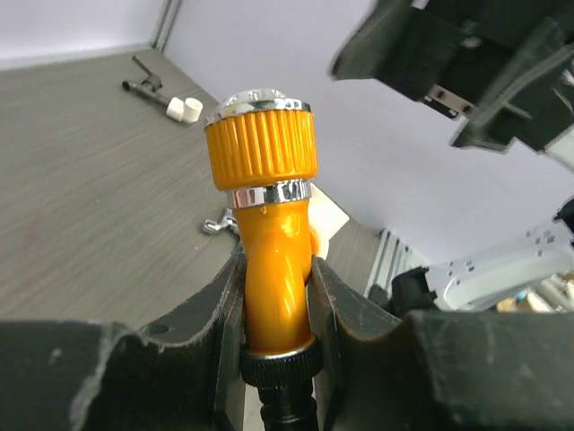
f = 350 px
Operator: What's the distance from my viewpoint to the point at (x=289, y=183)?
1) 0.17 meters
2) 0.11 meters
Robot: 2
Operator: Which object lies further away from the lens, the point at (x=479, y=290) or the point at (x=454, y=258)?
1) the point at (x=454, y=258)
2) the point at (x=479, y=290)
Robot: 1
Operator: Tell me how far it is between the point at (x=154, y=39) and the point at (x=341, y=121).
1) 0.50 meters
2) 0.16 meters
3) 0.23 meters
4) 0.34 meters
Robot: 1
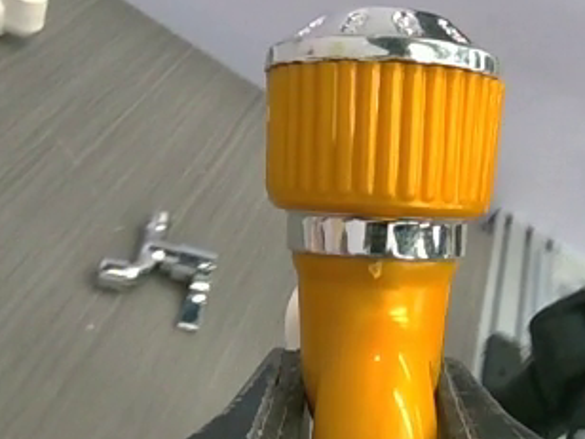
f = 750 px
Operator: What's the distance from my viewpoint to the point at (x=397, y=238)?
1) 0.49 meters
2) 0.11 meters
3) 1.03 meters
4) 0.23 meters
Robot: 2
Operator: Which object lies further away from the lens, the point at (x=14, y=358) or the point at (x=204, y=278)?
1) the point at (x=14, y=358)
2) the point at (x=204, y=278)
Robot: 2
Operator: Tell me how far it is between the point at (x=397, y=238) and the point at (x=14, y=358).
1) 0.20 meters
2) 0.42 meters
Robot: 2
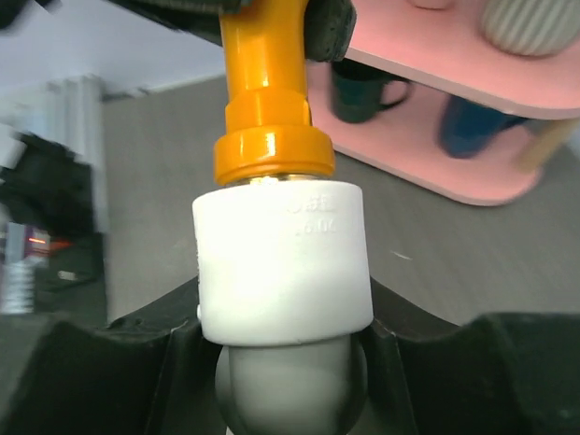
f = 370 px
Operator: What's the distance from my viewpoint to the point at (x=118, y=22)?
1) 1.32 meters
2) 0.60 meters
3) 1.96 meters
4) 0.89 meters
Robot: 2
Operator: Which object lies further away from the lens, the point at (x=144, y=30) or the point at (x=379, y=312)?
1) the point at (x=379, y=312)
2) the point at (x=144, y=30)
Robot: 2
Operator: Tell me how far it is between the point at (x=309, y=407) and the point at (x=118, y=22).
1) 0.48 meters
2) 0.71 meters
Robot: 2
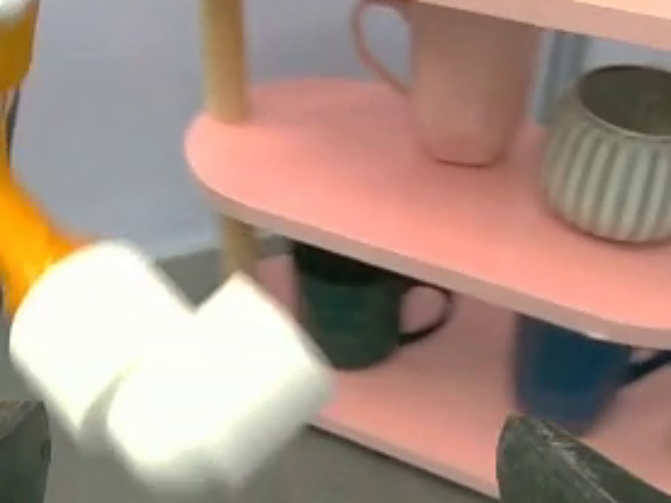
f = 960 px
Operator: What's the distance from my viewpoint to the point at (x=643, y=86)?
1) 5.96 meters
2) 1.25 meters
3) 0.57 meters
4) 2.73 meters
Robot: 3
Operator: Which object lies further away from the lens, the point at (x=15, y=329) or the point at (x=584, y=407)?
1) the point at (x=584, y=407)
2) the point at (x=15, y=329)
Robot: 1
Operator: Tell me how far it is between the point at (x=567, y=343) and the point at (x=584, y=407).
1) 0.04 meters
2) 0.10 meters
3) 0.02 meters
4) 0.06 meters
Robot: 4
